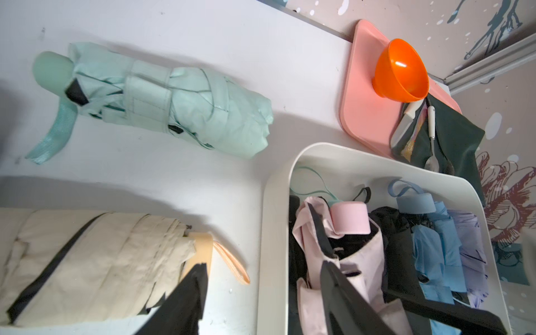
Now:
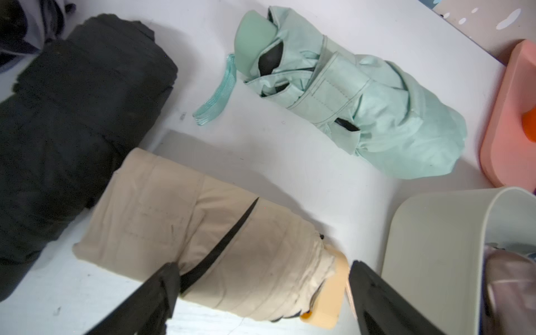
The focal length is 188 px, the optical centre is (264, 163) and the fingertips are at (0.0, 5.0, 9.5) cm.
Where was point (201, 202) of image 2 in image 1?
[22, 237]
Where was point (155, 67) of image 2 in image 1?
out of view
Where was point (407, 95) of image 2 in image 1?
[210, 94]
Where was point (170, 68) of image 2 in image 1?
out of view
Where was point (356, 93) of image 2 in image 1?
[163, 103]
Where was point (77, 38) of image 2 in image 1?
out of view
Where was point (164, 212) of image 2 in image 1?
out of view
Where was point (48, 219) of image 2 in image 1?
out of view
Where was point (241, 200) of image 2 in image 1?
[74, 223]
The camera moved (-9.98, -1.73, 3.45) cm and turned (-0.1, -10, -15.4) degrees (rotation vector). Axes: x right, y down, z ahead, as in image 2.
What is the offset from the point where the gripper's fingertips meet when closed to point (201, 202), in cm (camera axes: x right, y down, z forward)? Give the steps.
Same point in image 1: (22, 237)
Lens distortion: small
Corrected for the turn = (22, 237) rotated by (0.1, 10, 15.4) degrees = (86, 172)
Shift in x = 86 - 201 = -115 px
Pixels from centre = 86 - 264 = -178 px
Depth = (focal length * move right - pixels from centre * move ahead) / shift = (188 * (-9.98) - (-178) * 3.45) / (-115) = (-1876.24 - (-614.1)) / (-115) = -1262.14 / (-115) = 11.0 cm
Right of the camera: about -3.7 cm
Down from the camera: about 2.1 cm
From the fingertips = (right, down, depth) - fingertips = (-3.7, 2.1, 11.0) - (0.0, 5.0, 9.5) = (-3.7, -2.9, 1.5) cm
Between the fingers? no
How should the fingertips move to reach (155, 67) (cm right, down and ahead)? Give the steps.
Same point in image 1: out of view, so can't triangulate
Estimated depth: about 11.2 cm
Right of the camera: about -6.5 cm
Down from the camera: about -5.4 cm
From the fingertips = (right, down, depth) - fingertips = (-6.5, -5.4, 11.2) - (0.0, 5.0, 9.5) = (-6.5, -10.4, 1.7) cm
Between the fingers? no
